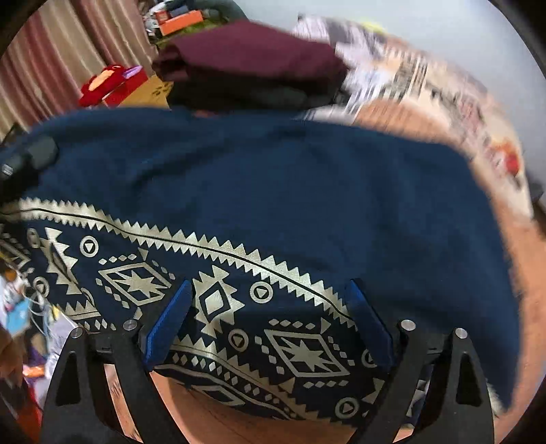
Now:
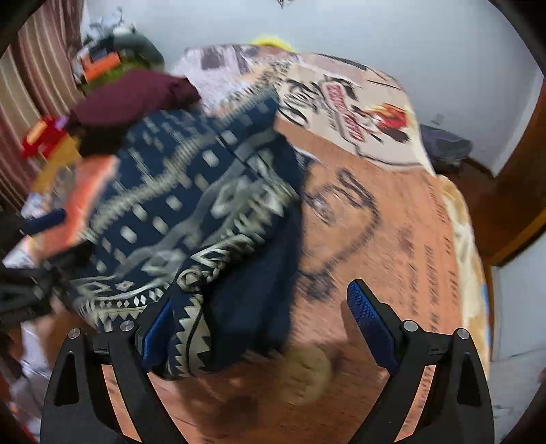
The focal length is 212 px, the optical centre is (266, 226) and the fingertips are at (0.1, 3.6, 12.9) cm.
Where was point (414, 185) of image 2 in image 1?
[536, 251]
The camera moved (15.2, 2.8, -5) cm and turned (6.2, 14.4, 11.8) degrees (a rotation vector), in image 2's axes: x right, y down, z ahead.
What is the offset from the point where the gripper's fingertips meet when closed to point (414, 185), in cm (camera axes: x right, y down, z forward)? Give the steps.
Same point in image 1: (536, 251)
Lens distortion: too large to triangulate
Estimated depth ~ 23.7 cm
Right of the camera ~ 20.6 cm
Down from the camera ~ -5.6 cm
Offset = (right, down, depth) - fingertips = (20.6, -5.6, 23.7) - (0.1, 3.6, 12.9) = (20.5, -9.2, 10.8) cm
Between the fingers? no
